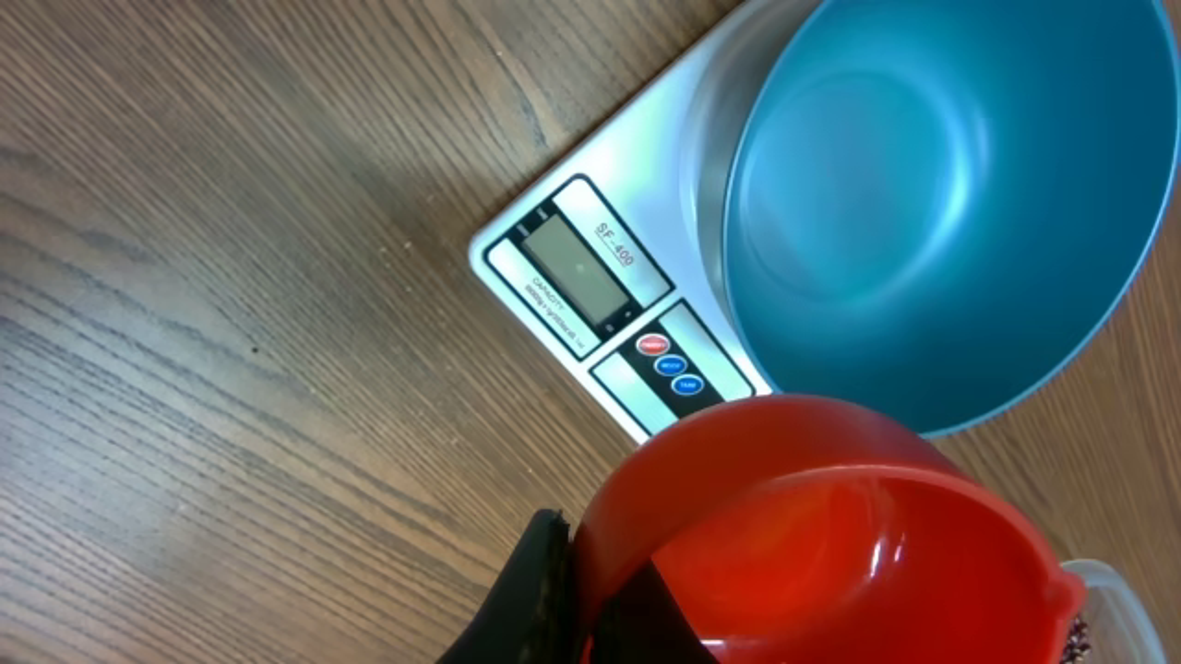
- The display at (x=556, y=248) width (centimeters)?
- Something like 2.0 cm.
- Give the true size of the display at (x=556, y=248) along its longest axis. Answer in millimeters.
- I make the display at (x=556, y=248) about 51 mm.
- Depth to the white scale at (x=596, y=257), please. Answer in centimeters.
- Close to 25.7 cm.
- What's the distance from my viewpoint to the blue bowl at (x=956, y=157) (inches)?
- The depth is 9.9 in.
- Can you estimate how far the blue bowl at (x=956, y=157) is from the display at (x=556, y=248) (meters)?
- It comes to 0.173 m.
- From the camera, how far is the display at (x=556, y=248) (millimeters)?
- About 254 mm.
